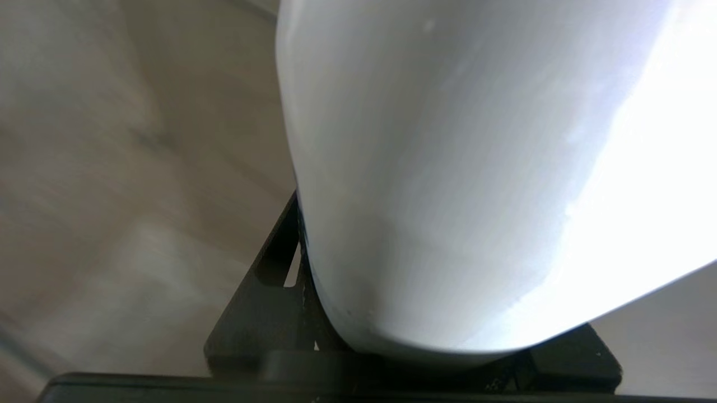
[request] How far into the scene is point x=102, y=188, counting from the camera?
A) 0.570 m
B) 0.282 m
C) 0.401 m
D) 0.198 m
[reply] C
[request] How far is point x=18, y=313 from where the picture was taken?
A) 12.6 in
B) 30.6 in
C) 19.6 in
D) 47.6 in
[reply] A
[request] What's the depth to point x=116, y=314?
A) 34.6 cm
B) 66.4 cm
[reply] A
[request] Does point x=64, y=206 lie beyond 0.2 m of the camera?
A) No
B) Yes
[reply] B
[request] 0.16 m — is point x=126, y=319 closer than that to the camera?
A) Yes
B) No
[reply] B
